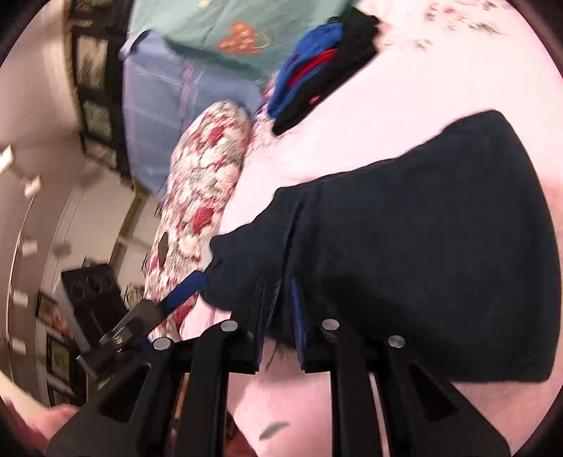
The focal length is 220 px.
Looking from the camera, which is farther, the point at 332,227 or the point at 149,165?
the point at 149,165

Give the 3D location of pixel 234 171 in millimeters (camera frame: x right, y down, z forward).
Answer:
(-131, -173, 616)

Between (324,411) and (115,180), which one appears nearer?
(324,411)

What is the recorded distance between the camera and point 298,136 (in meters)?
0.364

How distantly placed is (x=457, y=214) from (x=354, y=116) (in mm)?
203

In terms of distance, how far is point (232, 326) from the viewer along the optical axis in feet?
0.256

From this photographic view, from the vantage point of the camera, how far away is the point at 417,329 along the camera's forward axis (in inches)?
3.58

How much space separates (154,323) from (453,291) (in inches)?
6.90

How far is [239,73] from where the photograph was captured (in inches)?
22.21

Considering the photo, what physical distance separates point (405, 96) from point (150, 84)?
36.72 inches

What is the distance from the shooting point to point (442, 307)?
0.083 meters

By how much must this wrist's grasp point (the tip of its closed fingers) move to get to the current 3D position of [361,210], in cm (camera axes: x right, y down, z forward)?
(6.1, -5.1, 2.5)

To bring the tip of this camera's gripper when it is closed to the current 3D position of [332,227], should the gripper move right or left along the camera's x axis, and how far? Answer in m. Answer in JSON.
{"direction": "right", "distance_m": 0.042}

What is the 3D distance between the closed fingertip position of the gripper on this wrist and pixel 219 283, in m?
0.232

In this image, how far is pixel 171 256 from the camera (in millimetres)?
541

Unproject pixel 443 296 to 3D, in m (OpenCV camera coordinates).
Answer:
(0.087, 0.035, 0.085)

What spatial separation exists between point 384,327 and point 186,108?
3.201 ft

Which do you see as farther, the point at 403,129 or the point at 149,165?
the point at 149,165

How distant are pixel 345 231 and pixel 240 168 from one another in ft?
1.779

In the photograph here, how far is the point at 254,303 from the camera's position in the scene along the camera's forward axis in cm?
9.6

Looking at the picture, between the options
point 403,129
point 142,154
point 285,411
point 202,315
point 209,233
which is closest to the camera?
point 285,411

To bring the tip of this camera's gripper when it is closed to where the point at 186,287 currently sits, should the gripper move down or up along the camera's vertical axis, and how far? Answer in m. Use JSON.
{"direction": "down", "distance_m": 0.025}

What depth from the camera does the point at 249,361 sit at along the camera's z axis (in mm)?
66

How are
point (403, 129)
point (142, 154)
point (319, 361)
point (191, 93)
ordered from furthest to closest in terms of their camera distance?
point (142, 154) → point (191, 93) → point (403, 129) → point (319, 361)

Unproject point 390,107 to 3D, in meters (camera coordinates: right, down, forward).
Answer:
(0.125, -0.137, 0.190)

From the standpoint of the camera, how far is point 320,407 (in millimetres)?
112

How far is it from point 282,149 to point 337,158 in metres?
0.184
